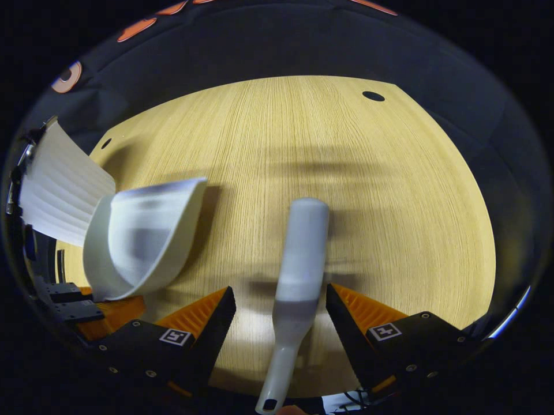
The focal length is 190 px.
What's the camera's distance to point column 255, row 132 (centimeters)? 25.4 cm
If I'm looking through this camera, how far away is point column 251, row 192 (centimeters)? 20.6 cm
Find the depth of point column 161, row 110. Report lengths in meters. 0.366 m
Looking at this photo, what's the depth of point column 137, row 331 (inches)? 2.1 in
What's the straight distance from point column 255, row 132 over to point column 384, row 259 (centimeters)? 24.4 cm
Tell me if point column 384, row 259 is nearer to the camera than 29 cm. Yep
